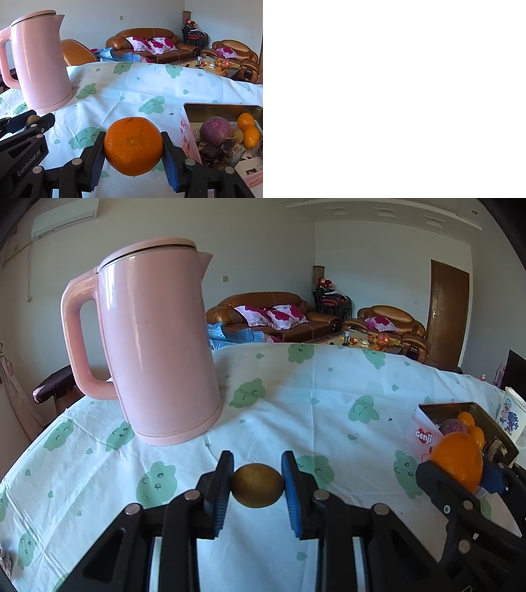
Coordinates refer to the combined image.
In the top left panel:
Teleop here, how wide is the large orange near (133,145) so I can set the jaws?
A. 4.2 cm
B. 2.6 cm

A. 4.2 cm

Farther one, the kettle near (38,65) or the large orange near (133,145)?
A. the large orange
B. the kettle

B. the kettle

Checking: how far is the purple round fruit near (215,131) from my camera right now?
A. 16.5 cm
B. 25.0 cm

A. 16.5 cm

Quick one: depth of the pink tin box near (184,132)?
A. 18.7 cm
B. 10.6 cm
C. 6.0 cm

A. 18.7 cm

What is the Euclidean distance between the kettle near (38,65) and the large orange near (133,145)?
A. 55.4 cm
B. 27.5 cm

B. 27.5 cm

